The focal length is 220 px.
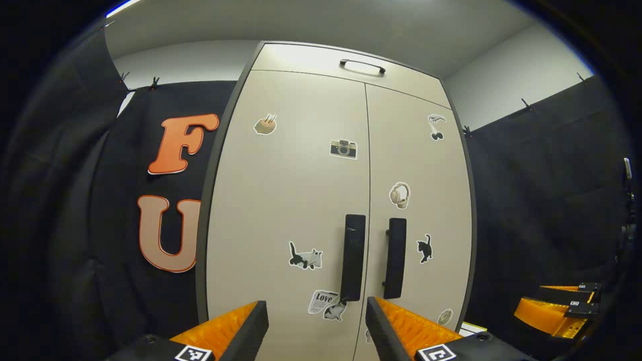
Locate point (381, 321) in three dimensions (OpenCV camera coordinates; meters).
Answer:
(0.037, 0.094, 0.097)

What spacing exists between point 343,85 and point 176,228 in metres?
0.757

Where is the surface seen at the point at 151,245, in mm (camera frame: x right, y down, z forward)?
(-644, 253, 580)

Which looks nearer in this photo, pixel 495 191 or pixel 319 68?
pixel 319 68

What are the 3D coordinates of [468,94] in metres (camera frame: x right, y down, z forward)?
(1.066, -0.755, 1.172)

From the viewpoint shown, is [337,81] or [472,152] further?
[472,152]

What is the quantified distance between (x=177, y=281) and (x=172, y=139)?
0.648m

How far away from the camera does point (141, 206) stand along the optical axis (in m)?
0.602

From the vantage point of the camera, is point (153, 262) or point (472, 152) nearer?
point (153, 262)

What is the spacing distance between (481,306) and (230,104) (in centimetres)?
136.6

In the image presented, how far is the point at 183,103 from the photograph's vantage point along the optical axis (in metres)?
0.788

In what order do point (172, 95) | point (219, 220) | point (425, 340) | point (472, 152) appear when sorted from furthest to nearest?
point (472, 152) → point (172, 95) → point (219, 220) → point (425, 340)

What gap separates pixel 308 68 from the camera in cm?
47.6

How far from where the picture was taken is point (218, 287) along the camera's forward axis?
270 mm

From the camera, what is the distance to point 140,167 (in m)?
0.640

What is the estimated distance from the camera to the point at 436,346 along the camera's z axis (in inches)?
2.25

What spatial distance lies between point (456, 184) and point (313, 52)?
544 mm

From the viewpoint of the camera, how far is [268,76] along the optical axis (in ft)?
1.434

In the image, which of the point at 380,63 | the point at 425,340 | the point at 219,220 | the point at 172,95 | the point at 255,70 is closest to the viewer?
the point at 425,340

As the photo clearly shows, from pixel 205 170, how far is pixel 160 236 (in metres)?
0.339

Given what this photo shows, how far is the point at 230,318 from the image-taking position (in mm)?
98

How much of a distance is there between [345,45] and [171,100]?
132.4cm

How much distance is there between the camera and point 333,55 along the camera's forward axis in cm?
51.1
